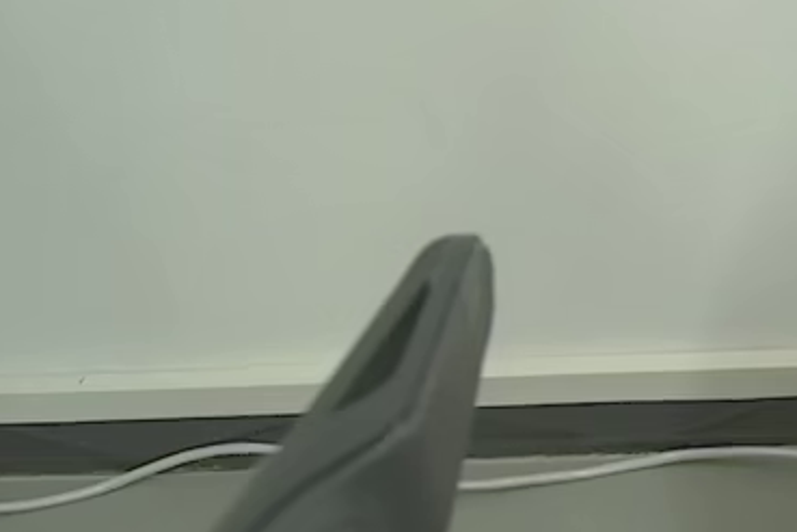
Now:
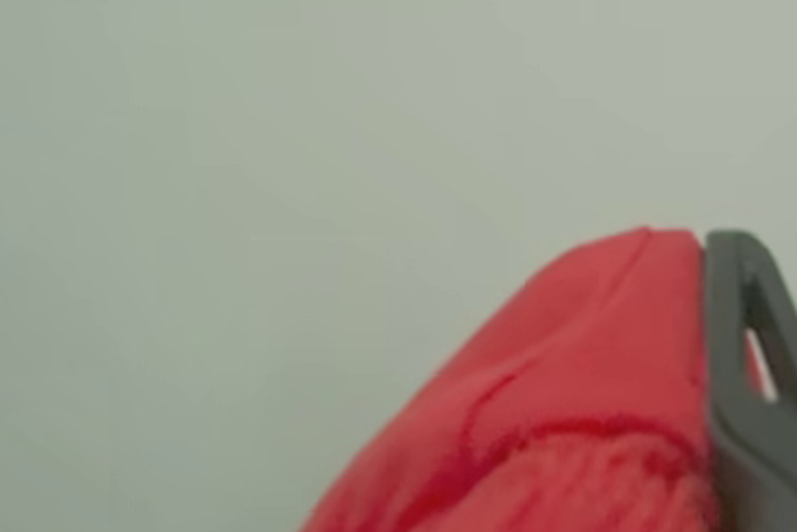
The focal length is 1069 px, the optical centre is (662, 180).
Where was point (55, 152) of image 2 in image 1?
out of view
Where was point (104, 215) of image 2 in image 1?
out of view
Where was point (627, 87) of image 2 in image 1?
out of view
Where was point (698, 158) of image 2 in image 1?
out of view
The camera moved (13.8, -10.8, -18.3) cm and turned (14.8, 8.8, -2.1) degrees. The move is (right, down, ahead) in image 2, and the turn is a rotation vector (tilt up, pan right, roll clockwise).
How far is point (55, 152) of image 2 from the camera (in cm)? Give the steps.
In image 1: out of view, so can't triangulate
Depth by eye ≈ 55.1 cm
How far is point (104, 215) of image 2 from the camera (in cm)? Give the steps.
In image 1: out of view, so can't triangulate
Depth by eye ≈ 56.6 cm
